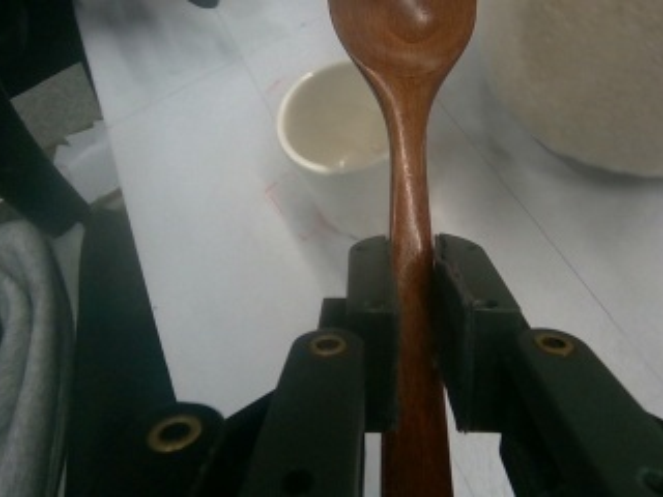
**Question:** Depth to pixel (x=376, y=266), please. (Unit: cm) No need to be exact.
**Answer:** 9

**Question:** Could you figure out which of pixel (x=481, y=193) and pixel (x=641, y=36) is farther away?
**Answer:** pixel (x=481, y=193)

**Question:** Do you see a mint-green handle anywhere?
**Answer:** No.

**Question:** Tell me how far into the scene the small white cup sits, measured from the camera. (Unit: cm) No need to be exact.
**Answer:** 23

**Question:** Report the point-to-point distance between pixel (x=108, y=34) and the brown wooden spoon at pixel (x=407, y=125). (Unit: cm) No need to be exact.
**Answer:** 36

